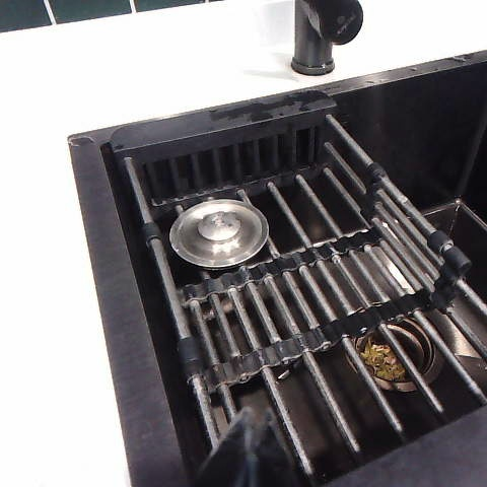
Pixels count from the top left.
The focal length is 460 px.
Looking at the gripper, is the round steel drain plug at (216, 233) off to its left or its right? Left
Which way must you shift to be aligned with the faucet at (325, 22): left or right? Right
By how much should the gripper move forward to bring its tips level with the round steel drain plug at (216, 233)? Around 28.8 centimeters
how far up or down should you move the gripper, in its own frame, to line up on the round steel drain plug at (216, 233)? 10.6 centimeters down
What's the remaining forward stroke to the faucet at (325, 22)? Around 39.6 centimeters
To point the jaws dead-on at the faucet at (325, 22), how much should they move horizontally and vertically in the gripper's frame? 2.7 centimeters right, then 5.2 centimeters up
